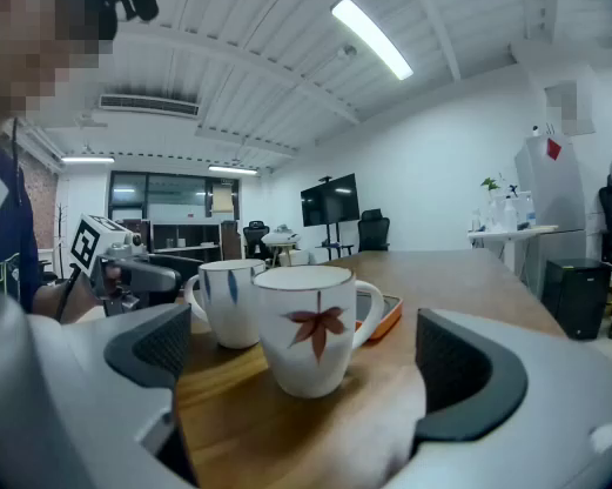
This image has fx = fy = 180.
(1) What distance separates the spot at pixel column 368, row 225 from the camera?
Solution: Its depth is about 2.66 metres.
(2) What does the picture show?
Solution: A gripper's open jaws face two decorated white mugs on a wooden table in an office-like room.
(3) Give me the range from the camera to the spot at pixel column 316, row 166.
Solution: Somewhere near 3.65 metres.
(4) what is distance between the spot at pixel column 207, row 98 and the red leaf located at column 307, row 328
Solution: Approximately 3.27 metres.
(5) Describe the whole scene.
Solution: Two white mugs with leaf-like designs stand on a wooden table between the jaws of a gripper, with an orange-edged tray behind them. A person is at the left beside another device bearing a black-and-white square marker. The room behind has white walls, a screen on a stand, office chairs and a pale refrigerator-like cabinet.
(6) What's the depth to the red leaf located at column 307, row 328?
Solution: The depth is 0.10 metres.
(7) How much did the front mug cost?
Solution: Can't tell from the photo.
